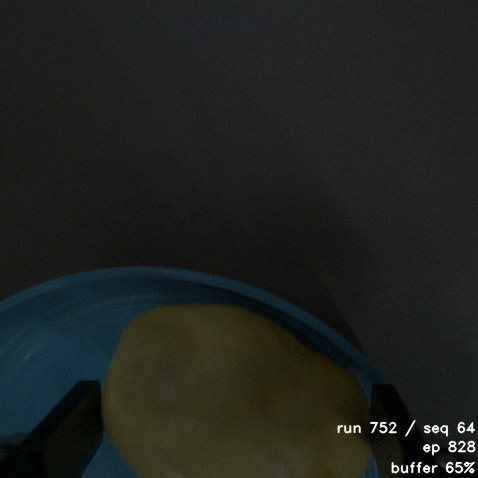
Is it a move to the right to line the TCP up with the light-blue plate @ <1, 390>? No.
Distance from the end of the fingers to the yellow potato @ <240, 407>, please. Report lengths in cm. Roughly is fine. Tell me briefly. Distance from the fingertips to the yellow potato @ <240, 407>: 4 centimeters.
